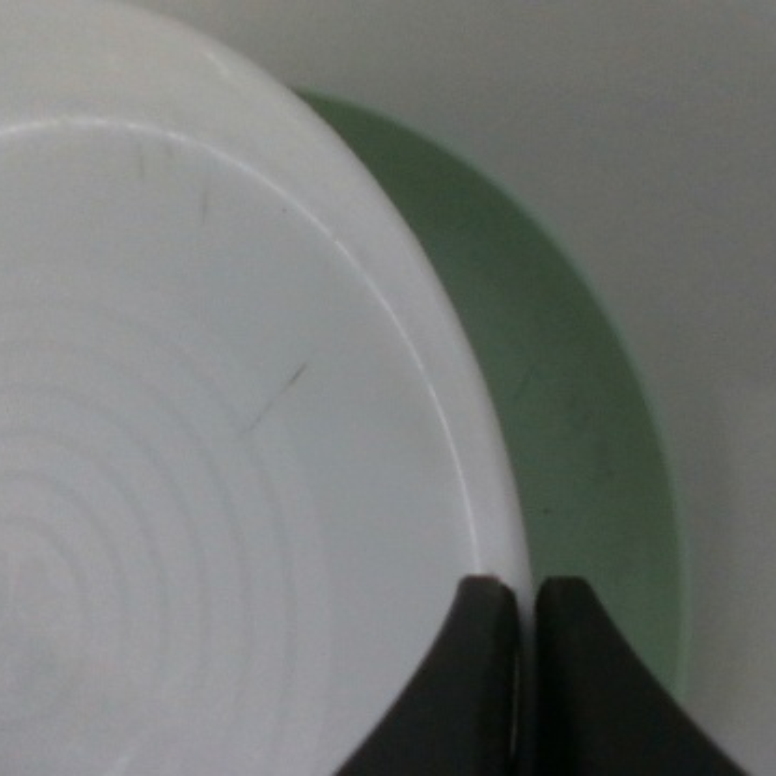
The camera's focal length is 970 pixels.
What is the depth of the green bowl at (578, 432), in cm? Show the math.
Actual span ≈ 10.7 cm
Opposite edges: (421, 136), (676, 662)
Apparent span = √((676 - 421)² + (662 - 136)²) = 585 px
Depth = focal length × actual span / apparent span = 970 × 10.7 / 585 = 17.7 cm
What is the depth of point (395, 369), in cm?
14.4
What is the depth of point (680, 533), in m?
0.169
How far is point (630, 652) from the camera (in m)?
0.096
